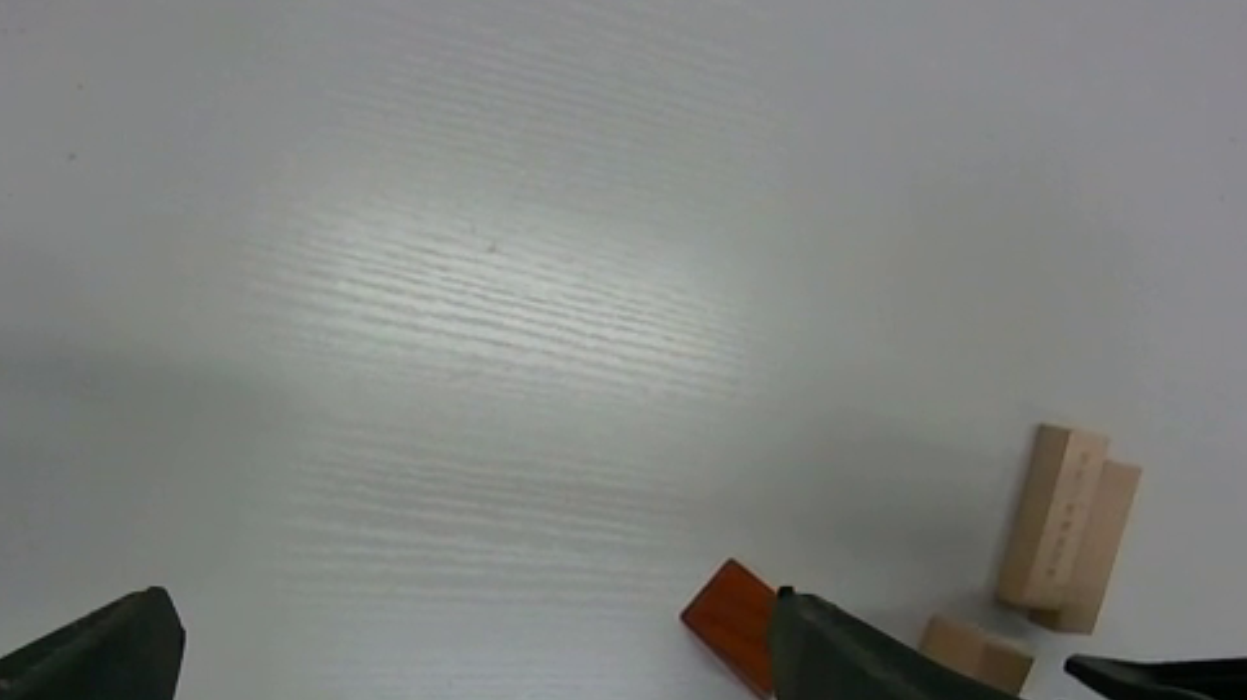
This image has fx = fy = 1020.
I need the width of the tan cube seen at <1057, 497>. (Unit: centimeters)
2.8 cm

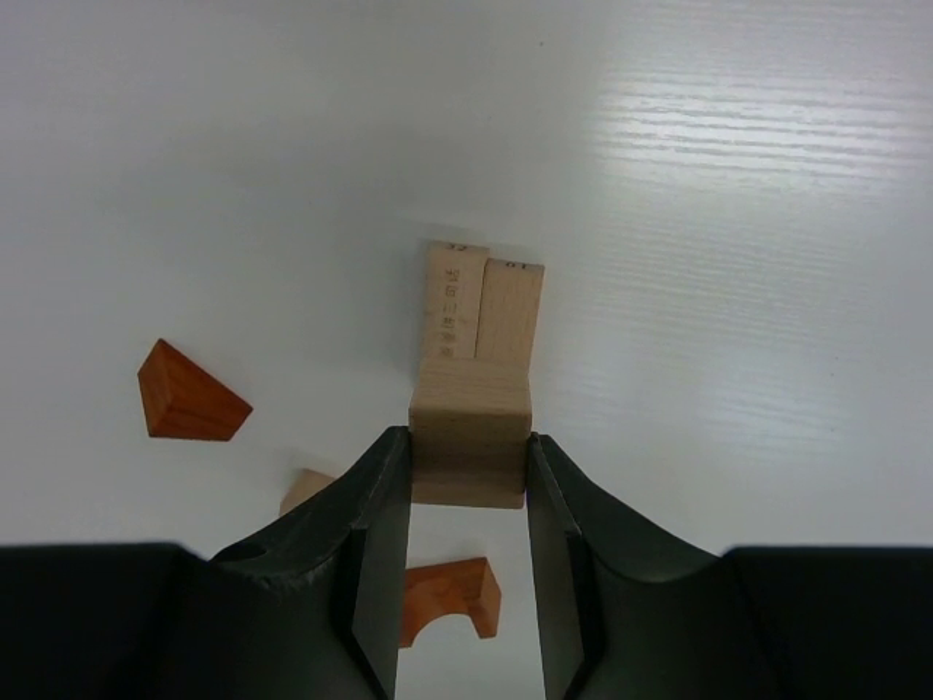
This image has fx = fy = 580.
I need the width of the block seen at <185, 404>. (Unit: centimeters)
3.7 cm

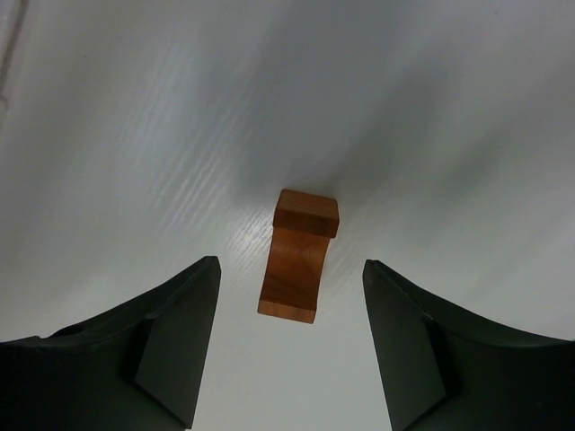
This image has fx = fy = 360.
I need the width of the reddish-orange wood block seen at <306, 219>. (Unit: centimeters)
2.9 cm

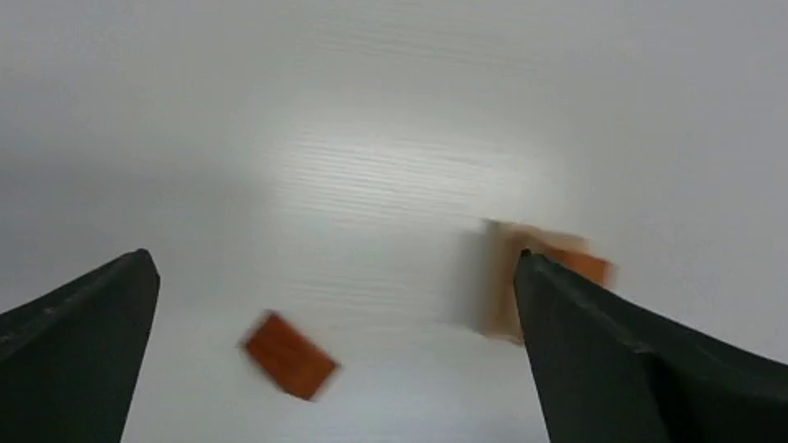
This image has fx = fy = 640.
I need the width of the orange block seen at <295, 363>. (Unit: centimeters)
3.1 cm

